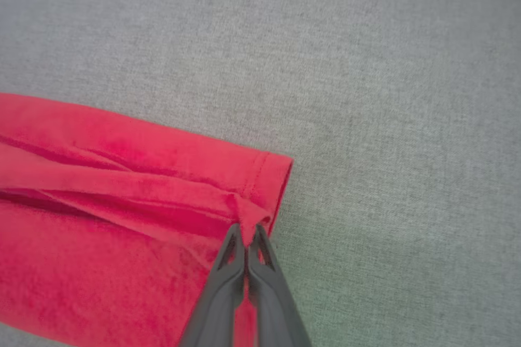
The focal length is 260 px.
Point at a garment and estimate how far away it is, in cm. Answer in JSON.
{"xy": [80, 201], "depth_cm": 13.4}
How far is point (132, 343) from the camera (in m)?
0.13
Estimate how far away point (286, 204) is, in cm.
15.1
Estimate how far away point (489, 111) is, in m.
0.16
